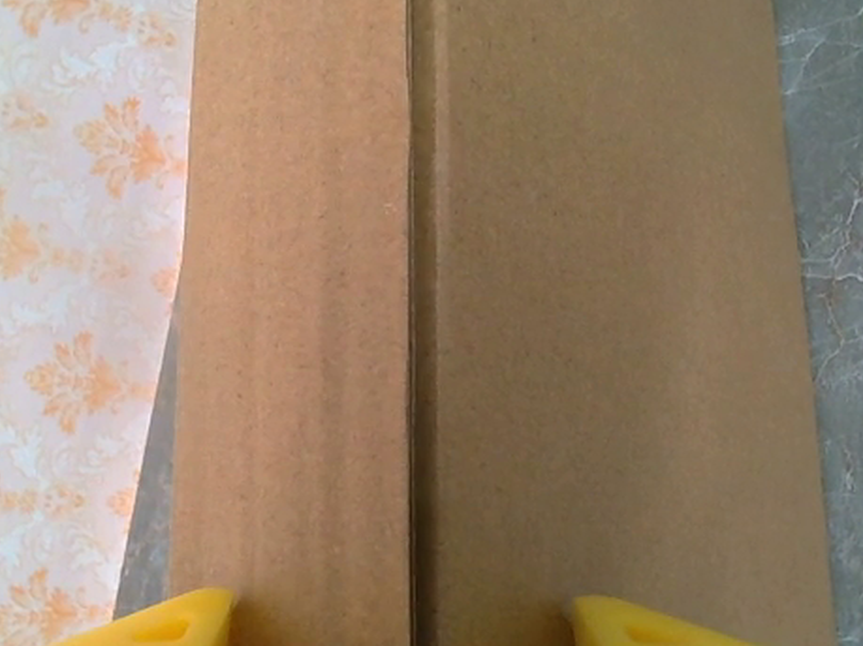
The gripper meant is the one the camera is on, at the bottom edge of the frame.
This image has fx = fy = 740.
My fingers need to get to the plain brown cardboard paper box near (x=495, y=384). Left or right, up or down, forward or back, by how much each?
(1) right by 1 cm, then up by 3 cm, then forward by 1 cm
(2) right by 1 cm, then down by 3 cm, then forward by 1 cm
(1) right by 1 cm, then up by 3 cm, then forward by 1 cm
